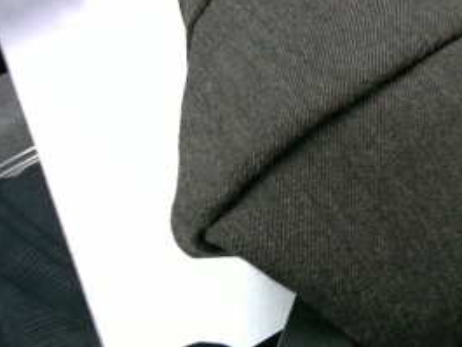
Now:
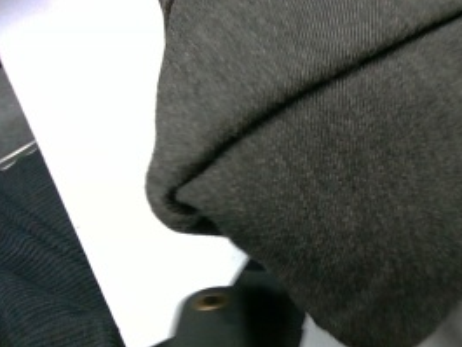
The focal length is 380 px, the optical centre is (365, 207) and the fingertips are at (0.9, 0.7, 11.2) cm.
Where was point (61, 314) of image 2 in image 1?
[60, 329]
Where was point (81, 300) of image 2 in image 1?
[79, 315]
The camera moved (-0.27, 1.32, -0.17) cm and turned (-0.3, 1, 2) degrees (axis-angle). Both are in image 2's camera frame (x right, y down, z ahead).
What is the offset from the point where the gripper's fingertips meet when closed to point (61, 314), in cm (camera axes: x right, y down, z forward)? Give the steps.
Match in image 1: (60, 329)
Lens distortion: small
Corrected for the turn = (60, 329) rotated by (0.3, -1, -2) degrees = (54, 339)
Shift in y = 339 - 314 = 25 px
Pixels from centre = 339 - 207 = 132 px
Depth = (focal length * move down - pixels from centre * move ahead) / shift = (380 * 1.32 - 132 * (-0.17)) / 25 = (501.6 - (-22.44)) / 25 = 524.04 / 25 = 21.0 cm
Right of the camera: about -17.0 cm
Down from the camera: about 6.0 cm
Offset = (right, down, depth) - fingertips = (-17.0, 6.0, 21.0) - (0.9, 0.7, 11.2) = (-17.9, 5.3, 9.8) cm
Between the fingers? no
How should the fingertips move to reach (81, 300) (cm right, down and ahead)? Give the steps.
Match in image 1: (79, 315)
Lens distortion: small
Corrected for the turn = (79, 315) rotated by (0.3, -1, -2) degrees = (73, 324)
Shift in y = 324 - 300 = 24 px
Pixels from centre = 324 - 207 = 117 px
Depth = (focal length * move down - pixels from centre * move ahead) / shift = (380 * 1.32 - 117 * (-0.17)) / 24 = (501.6 - (-19.89)) / 24 = 521.49 / 24 = 21.7 cm
Right of the camera: about -16.4 cm
Down from the camera: about 5.4 cm
Offset = (right, down, depth) - fingertips = (-16.4, 5.4, 21.7) - (0.9, 0.7, 11.2) = (-17.3, 4.7, 10.5) cm
Between the fingers? no
